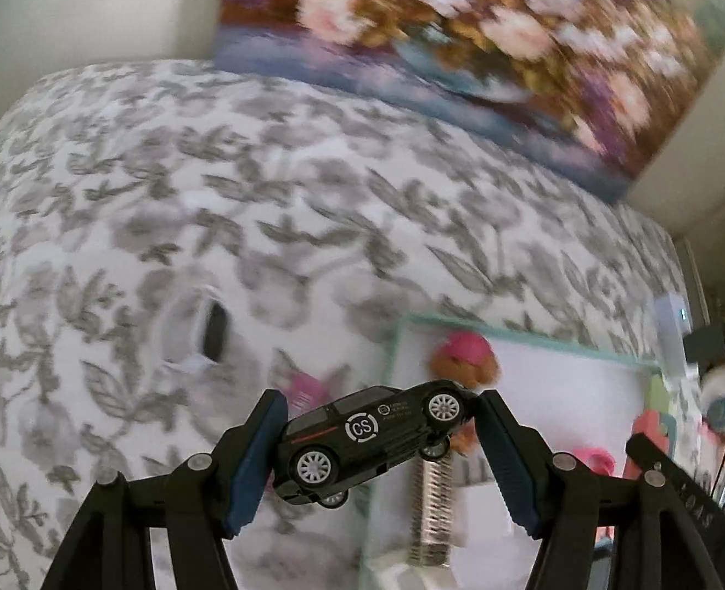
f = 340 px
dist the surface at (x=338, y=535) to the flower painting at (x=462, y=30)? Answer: 46 cm
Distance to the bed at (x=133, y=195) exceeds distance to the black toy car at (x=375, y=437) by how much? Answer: 16 cm
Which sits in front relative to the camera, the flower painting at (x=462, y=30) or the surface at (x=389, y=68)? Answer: the flower painting at (x=462, y=30)
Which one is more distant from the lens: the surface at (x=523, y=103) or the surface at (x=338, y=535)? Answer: the surface at (x=523, y=103)
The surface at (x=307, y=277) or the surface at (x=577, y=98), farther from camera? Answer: the surface at (x=577, y=98)
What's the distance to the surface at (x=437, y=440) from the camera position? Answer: 10 cm
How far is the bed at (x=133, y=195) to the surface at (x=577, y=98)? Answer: 48 cm
